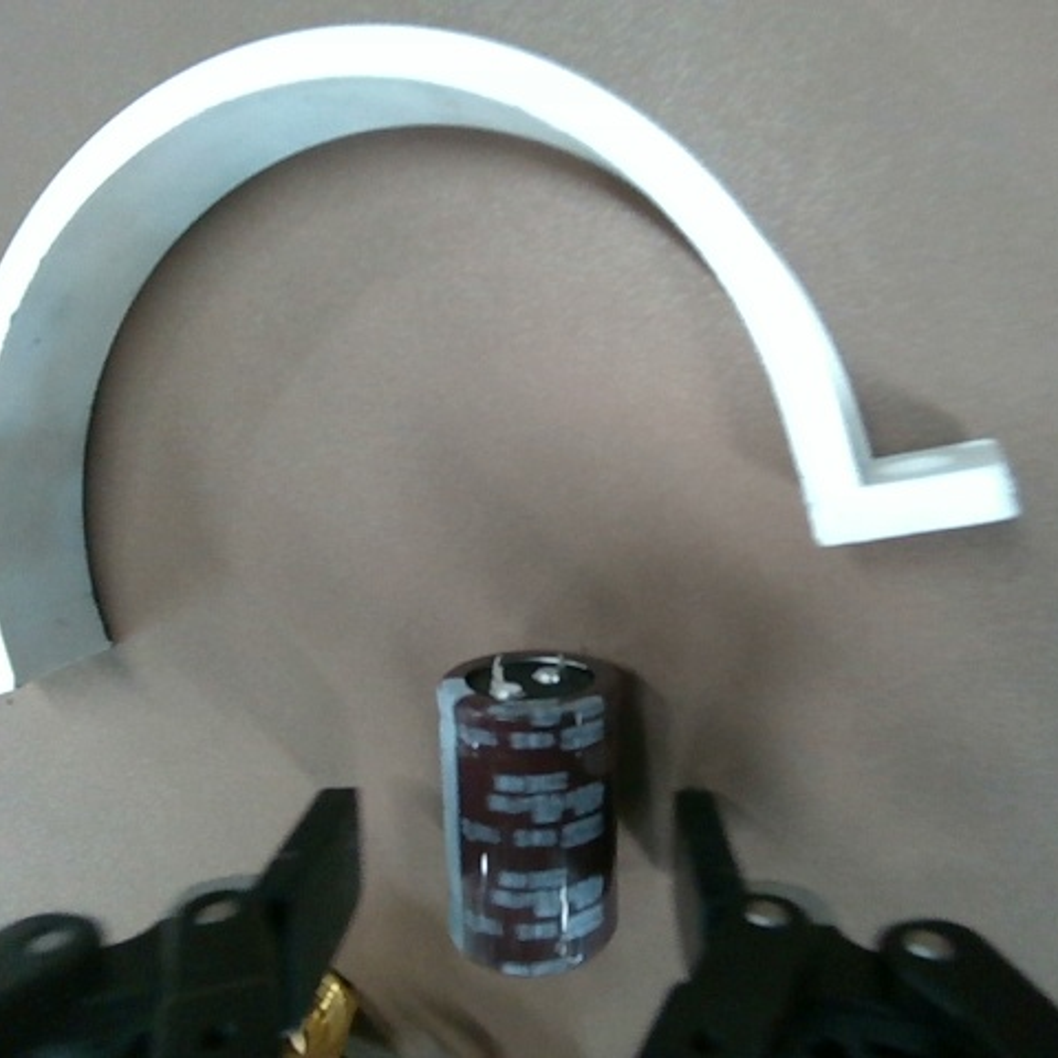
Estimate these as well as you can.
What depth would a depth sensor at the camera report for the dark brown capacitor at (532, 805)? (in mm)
133 mm
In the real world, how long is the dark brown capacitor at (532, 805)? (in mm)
52 mm
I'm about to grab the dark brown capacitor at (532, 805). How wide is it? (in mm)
28 mm
